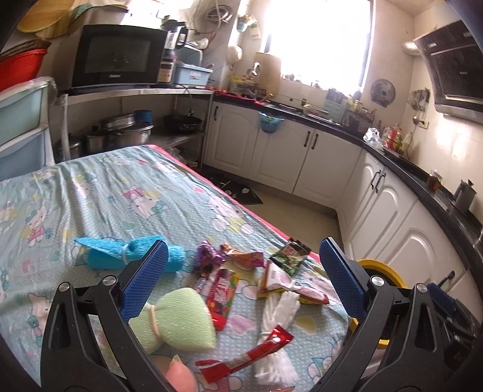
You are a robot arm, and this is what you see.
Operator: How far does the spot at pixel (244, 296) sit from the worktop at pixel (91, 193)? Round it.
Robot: around 40 centimeters
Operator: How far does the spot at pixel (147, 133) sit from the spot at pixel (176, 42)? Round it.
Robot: around 58 centimeters
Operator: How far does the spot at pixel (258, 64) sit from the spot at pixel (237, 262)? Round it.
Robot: around 170 centimeters
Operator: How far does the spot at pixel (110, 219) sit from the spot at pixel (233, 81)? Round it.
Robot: around 184 centimeters
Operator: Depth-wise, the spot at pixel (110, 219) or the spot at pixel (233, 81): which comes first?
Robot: the spot at pixel (110, 219)
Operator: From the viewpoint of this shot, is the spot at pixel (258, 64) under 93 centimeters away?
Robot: no
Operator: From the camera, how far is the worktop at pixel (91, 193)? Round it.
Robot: around 33 centimeters
